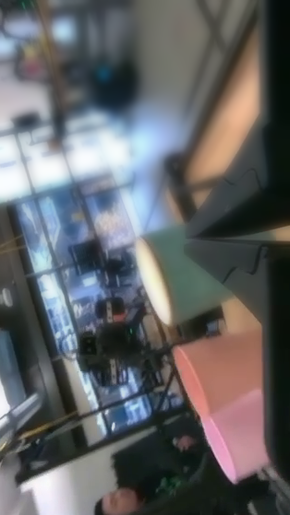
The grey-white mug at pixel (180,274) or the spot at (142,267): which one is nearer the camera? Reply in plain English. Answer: That would be the grey-white mug at pixel (180,274).
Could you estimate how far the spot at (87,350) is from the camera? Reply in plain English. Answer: 63 centimetres or so.
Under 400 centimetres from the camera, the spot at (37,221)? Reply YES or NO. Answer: NO
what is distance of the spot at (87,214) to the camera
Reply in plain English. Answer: Maybe 511 centimetres.
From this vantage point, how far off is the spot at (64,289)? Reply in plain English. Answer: Somewhere near 491 centimetres.
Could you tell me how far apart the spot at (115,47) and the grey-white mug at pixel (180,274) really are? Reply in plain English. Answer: About 455 centimetres apart.
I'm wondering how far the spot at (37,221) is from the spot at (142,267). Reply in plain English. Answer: Best guess: 504 centimetres.
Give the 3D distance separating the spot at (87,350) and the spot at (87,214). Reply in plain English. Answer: Just about 466 centimetres.
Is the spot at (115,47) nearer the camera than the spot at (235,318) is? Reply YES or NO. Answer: NO
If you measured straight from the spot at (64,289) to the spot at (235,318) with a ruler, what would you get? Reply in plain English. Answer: About 474 centimetres, straight-line.
